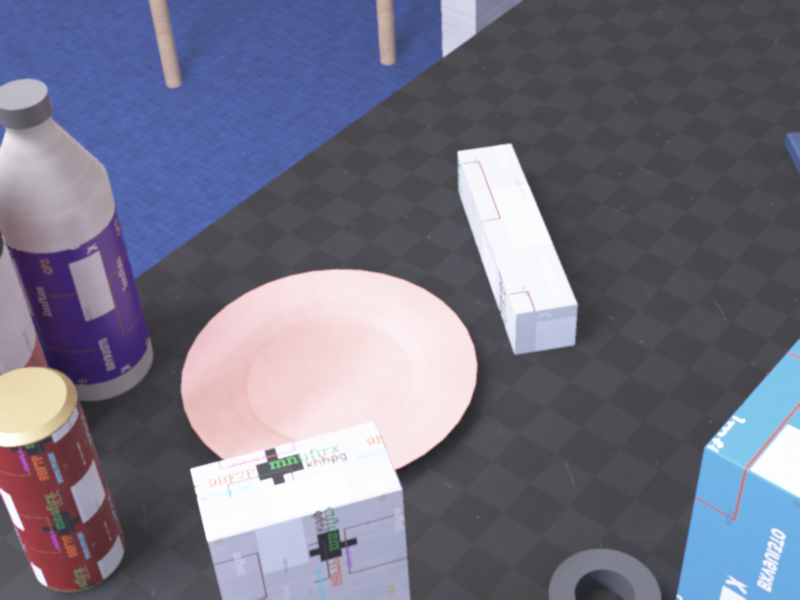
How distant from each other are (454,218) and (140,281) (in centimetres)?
23.3

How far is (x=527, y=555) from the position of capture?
0.709 meters

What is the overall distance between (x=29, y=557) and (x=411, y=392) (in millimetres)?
251

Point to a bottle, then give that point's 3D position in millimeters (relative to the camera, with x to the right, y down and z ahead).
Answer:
[68,249], at (-192, -29, 727)

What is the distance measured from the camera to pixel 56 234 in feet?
2.353

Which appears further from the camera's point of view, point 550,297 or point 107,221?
point 550,297

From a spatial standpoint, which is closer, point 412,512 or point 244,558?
point 244,558

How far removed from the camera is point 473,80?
3.481 ft

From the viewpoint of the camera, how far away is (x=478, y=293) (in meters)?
0.869

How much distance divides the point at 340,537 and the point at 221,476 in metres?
0.059

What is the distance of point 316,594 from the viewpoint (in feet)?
1.881

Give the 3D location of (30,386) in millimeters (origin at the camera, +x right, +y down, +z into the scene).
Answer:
(-188, 44, 637)

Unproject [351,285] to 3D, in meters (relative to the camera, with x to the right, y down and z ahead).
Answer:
(-0.033, -0.010, 0.862)

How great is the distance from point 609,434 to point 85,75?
1695mm

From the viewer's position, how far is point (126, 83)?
221.7cm

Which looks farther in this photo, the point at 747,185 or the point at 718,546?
the point at 747,185

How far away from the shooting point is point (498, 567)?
2.311 ft

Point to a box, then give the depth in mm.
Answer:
(516, 250), 841 mm

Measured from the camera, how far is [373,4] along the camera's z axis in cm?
237.7
